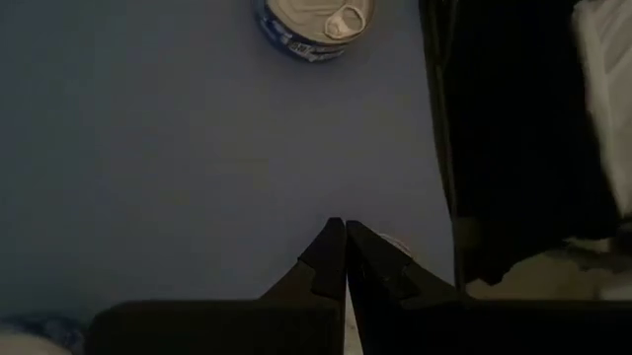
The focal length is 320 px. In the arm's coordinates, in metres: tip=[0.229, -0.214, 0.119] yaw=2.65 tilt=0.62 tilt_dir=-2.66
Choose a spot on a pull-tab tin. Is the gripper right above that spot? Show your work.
Pull-tab tin: pixel (310, 28)
Where the gripper would land: (268, 233)
Gap right in the picture ≈ 0.016 m
Gap up in the picture ≈ 0.132 m
Picture right, in the arm's axes = (cos(yaw), sin(yaw)) = (cos(2.65), sin(2.65)) = (-0.882, 0.472)
Picture up, in the arm's axes = (-sin(yaw), cos(yaw)) = (-0.472, -0.882)
Move = gap right × picture right + gap up × picture up = 0.016 × (-0.882, 0.472) + 0.132 × (-0.472, -0.882) = (-0.076, -0.109) m
Goal = tip + move = (0.229, -0.214) + (-0.076, -0.109) = (0.153, -0.323) m
Length of the move = √((-0.076)² + (-0.109)²) = 0.133 m
Lined up (within 0.02 m)? 0.133 ≥ 0.02, so no
